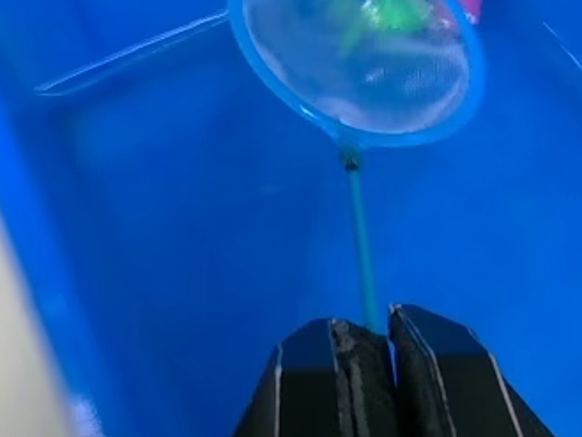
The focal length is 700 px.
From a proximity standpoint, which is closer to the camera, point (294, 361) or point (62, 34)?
point (294, 361)

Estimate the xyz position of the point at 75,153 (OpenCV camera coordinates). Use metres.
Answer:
(-0.069, -0.021, 0.224)

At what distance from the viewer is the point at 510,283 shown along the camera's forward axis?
0.636ft

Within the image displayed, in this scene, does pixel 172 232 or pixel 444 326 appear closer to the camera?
pixel 444 326

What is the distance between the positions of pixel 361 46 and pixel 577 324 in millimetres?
96

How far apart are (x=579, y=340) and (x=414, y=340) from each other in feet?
0.425

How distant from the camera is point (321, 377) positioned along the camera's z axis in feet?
0.234

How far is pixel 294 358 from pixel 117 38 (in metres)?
0.180

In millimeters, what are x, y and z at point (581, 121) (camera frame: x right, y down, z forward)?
(91, -30, 218)

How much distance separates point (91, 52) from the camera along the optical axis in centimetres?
22.9

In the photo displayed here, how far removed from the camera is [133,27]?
22.9cm

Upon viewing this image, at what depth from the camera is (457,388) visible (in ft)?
0.222

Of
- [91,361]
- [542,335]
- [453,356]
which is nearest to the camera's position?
[453,356]

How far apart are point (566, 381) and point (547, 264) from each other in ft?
0.112

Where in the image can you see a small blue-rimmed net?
[356, 34]

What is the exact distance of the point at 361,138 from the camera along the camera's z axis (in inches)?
7.03

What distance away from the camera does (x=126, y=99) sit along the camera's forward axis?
23.4 cm

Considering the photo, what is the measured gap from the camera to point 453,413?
0.064m

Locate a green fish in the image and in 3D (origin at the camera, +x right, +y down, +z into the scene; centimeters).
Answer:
(395, 13), at (2.8, -5.5, 18.8)
